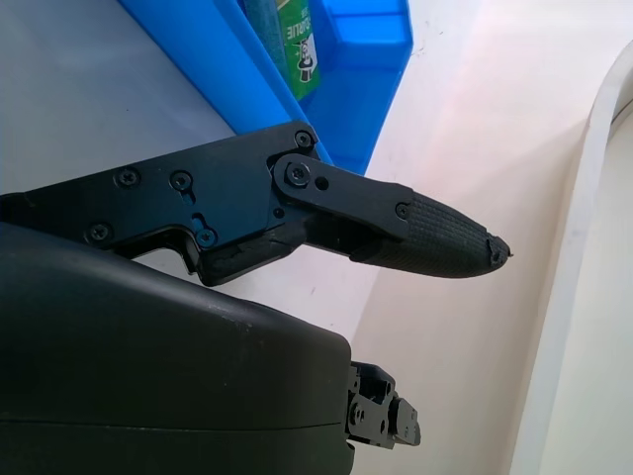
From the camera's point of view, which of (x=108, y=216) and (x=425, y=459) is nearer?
(x=108, y=216)

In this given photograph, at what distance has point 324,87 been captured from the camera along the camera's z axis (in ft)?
1.114

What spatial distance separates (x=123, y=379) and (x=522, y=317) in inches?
26.98

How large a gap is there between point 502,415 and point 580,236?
0.291 metres

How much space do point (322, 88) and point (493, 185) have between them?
508 mm

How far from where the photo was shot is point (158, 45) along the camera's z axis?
21.1cm

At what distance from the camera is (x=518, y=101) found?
77.2 cm

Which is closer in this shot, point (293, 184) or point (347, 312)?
point (293, 184)

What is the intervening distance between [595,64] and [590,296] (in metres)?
0.465

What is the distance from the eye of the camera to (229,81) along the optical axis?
0.214 metres

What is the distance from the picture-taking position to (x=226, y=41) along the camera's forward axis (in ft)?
0.583

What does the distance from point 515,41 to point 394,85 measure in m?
0.669

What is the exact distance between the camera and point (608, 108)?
0.573 metres

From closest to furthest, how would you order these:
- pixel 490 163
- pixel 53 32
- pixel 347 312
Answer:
pixel 53 32
pixel 347 312
pixel 490 163

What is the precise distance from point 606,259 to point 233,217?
72.0cm

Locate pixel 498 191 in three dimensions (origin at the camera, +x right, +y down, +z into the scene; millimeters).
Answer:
(327, -88, 727)

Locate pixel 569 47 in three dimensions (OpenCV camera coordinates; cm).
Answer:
(49.4, -38.7, 77.8)

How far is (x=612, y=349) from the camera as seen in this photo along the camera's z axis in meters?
0.579

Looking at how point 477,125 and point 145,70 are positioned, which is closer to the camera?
point 145,70

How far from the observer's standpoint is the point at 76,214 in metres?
0.068

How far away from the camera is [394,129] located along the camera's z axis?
1.850 ft

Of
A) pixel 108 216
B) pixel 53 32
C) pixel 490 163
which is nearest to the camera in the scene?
pixel 108 216

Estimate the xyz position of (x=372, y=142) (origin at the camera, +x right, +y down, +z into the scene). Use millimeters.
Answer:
(37, -74, 303)
